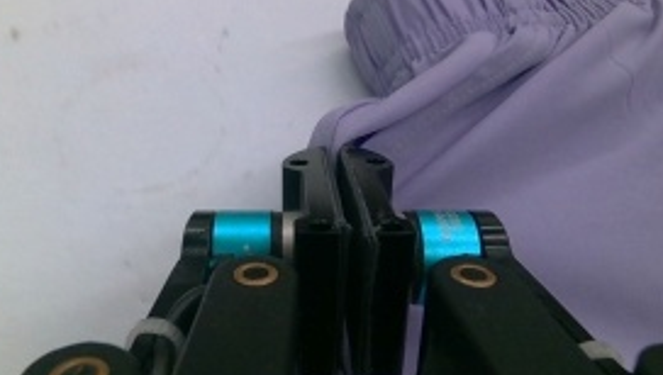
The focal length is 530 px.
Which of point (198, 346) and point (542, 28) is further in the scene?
point (542, 28)

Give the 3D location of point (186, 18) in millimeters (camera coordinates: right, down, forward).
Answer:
(-51, -60, 183)

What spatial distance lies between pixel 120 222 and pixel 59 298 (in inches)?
0.95

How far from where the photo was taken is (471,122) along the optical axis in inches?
6.01

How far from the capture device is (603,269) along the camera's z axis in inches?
5.15

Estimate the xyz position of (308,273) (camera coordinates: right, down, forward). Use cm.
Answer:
(-0.4, 1.4, 8.4)

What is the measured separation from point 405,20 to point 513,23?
0.101ft

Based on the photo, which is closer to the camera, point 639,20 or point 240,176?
point 240,176

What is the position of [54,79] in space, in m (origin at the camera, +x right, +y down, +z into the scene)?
(-0.088, -0.035, 0.161)

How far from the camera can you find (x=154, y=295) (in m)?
0.126

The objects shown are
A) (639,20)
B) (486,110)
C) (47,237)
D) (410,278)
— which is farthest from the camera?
(639,20)

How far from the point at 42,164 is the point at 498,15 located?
0.453ft

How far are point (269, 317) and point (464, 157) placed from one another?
95 mm

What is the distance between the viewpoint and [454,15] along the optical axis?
15.5cm

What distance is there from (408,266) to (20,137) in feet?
0.408

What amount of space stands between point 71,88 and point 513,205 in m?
0.135

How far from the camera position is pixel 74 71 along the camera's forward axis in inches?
6.45

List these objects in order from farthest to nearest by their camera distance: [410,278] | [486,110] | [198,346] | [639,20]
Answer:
[639,20]
[486,110]
[410,278]
[198,346]

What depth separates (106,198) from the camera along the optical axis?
0.139 meters

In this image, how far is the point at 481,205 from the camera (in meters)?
0.144

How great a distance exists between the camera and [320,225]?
0.281 ft

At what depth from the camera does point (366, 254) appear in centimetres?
8.4

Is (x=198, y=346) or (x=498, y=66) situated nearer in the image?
(x=198, y=346)
